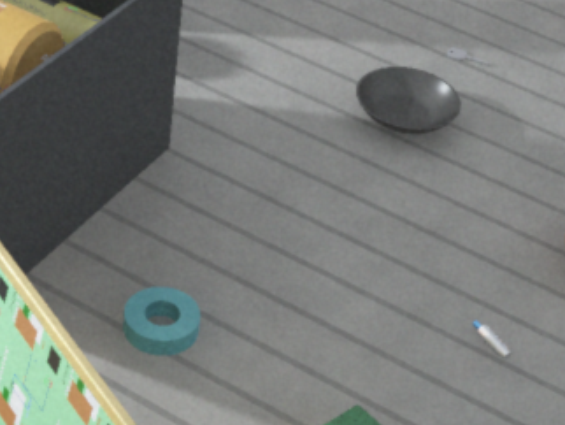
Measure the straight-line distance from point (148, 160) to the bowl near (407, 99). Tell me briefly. Approximately 0.32 m.
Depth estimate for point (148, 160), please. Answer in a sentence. The depth is 1.48 m.
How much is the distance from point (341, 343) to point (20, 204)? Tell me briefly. Around 0.31 m.
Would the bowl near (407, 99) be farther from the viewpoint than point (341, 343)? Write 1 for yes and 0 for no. 1
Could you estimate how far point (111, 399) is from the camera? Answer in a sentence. Point (111, 399) sits about 0.97 m away.
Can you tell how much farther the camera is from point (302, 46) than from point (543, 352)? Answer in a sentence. Point (302, 46) is farther by 0.34 m.
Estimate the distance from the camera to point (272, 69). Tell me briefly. Estimated at 1.64 m.
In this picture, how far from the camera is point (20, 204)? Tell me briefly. Somewhere near 1.28 m.
